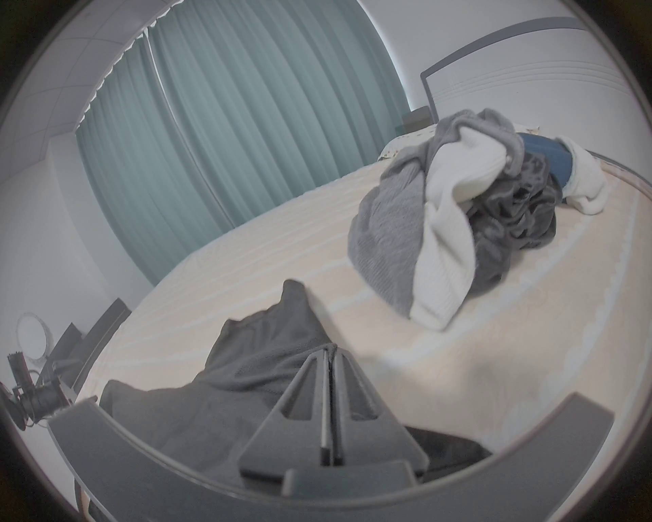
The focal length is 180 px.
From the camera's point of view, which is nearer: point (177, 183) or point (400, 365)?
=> Point (400, 365) is closer to the camera.
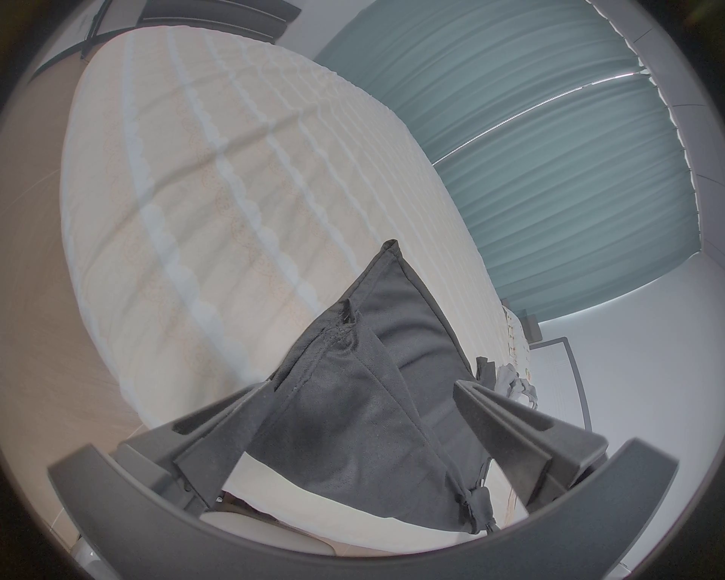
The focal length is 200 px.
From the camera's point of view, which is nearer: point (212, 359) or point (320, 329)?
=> Point (212, 359) is closer to the camera.
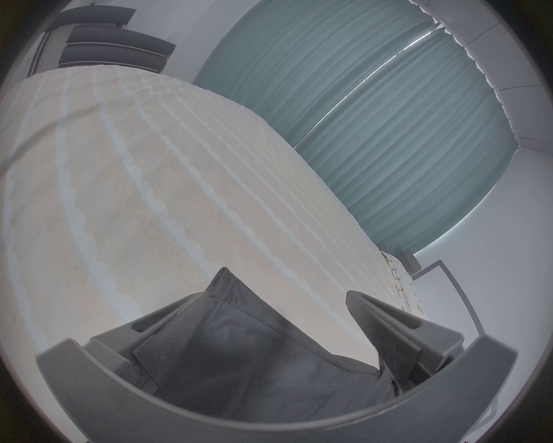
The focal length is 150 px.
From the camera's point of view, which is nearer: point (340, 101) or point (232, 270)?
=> Point (232, 270) is closer to the camera.
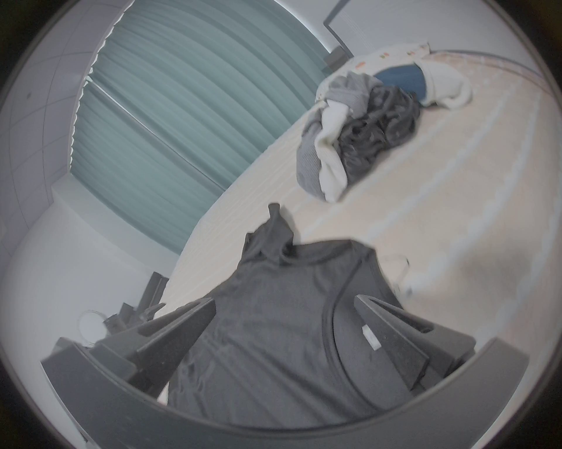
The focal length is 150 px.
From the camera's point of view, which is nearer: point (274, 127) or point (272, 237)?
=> Point (272, 237) is closer to the camera.
